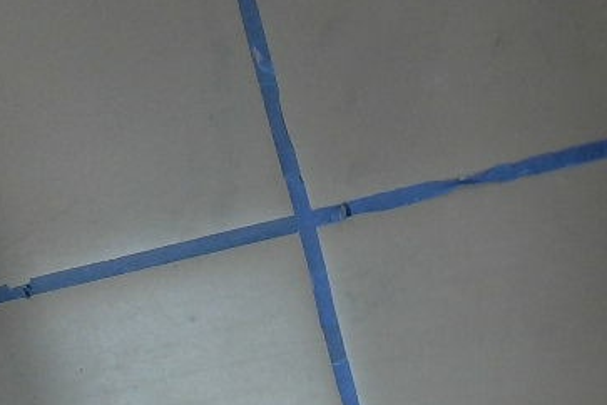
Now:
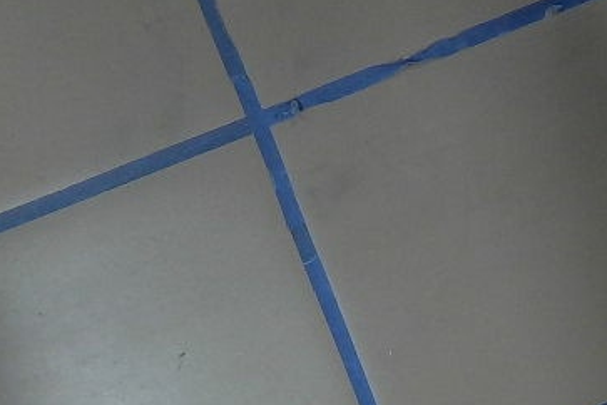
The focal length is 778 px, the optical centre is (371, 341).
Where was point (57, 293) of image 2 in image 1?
[98, 354]
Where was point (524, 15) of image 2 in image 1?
[596, 149]
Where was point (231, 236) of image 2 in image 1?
[266, 327]
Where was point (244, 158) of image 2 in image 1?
[288, 254]
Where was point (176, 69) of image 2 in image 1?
[233, 160]
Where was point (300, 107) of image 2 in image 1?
[348, 213]
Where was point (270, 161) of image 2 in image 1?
[312, 261]
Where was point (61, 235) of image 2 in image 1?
[107, 301]
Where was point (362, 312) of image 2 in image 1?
out of view
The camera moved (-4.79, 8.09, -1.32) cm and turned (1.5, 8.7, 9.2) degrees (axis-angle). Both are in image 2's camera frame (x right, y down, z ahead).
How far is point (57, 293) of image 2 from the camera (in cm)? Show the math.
Match in image 1: (98, 354)
Lens distortion: small
Corrected for the turn = (98, 354) rotated by (-1.5, -8.7, -9.2) degrees = (-35, 432)
Shift in y = 432 - 293 = 139 px
Pixels from centre = 432 - 341 = 91 px
Depth = (focal length * move down - pixels from centre * move ahead) / shift = (778 * 8.09 - 91 * (-1.32)) / 139 = (6294.02 - (-120.12)) / 139 = 6414.14 / 139 = 46.1 cm
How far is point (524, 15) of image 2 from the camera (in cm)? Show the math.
Match in image 1: (596, 149)
Lens distortion: small
Corrected for the turn = (596, 149) rotated by (-1.5, -8.7, -9.2) degrees = (442, 153)
Shift in y = 153 - 15 = 138 px
Pixels from centre = 153 - 341 = -188 px
Depth = (focal length * move down - pixels from centre * move ahead) / shift = (778 * 8.09 - (-188) * (-1.32)) / 138 = (6294.02 - 248.16) / 138 = 6045.86 / 138 = 43.8 cm
